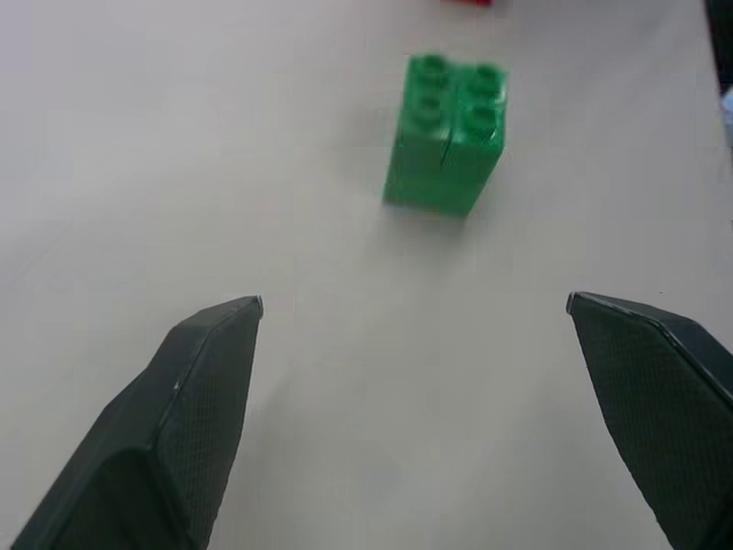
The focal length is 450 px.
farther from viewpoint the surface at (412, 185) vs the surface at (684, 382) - The surface at (412, 185)
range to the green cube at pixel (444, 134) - 13.2 centimeters
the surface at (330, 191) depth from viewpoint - 16.1 centimeters
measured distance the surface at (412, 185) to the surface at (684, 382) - 10.0 centimeters
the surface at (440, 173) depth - 14.2 centimeters
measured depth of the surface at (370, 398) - 12.7 centimeters
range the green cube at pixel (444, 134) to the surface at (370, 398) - 7.9 centimeters
